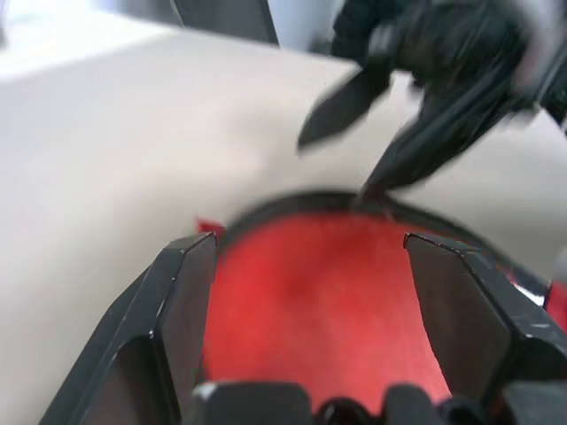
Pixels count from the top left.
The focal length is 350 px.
### What distance is point x=464, y=262 from the camera at (m)?
0.075 m

### Relative to the camera, is point x=485, y=36 farther off than point x=371, y=289? Return a boolean.
False

### Point x=267, y=291 and point x=275, y=242: which one is nearer to the camera?
Point x=267, y=291

